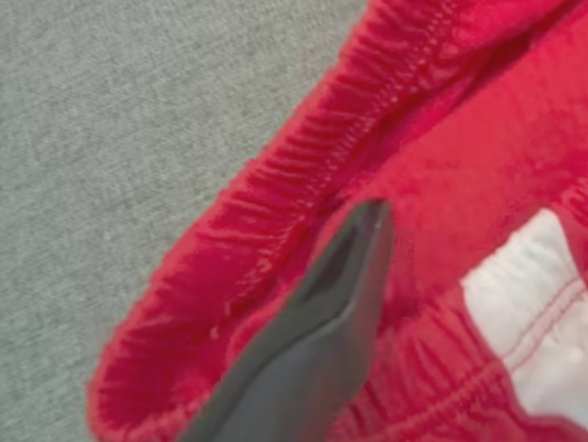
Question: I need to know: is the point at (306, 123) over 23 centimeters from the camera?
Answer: no

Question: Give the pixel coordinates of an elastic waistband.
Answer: (433, 38)

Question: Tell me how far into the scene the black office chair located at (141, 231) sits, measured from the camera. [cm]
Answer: no black office chair in view

